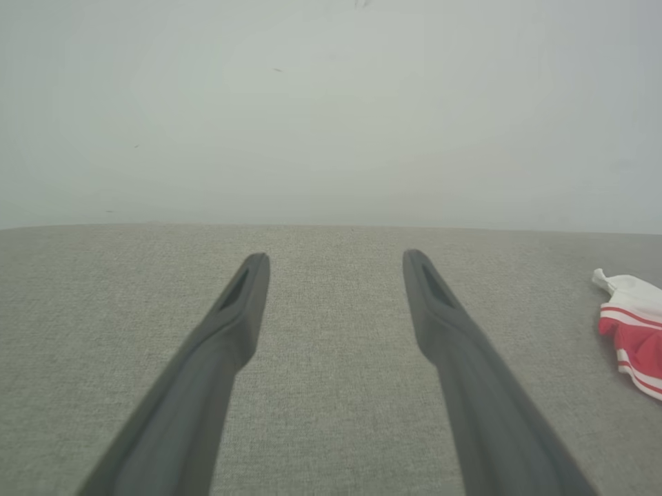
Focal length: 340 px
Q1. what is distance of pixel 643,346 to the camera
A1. 0.235 metres

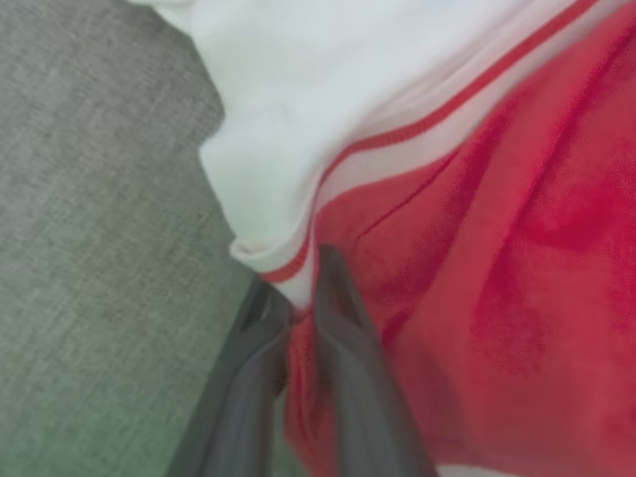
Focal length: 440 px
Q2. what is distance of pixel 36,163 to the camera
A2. 0.089 metres

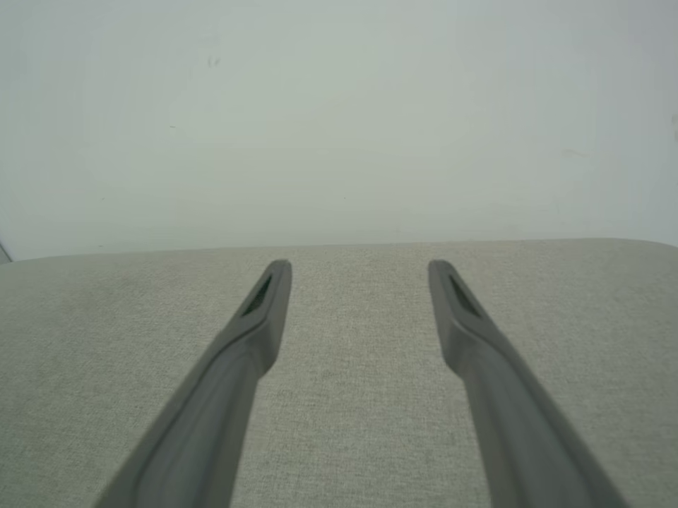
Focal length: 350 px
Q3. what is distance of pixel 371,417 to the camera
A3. 0.238 metres

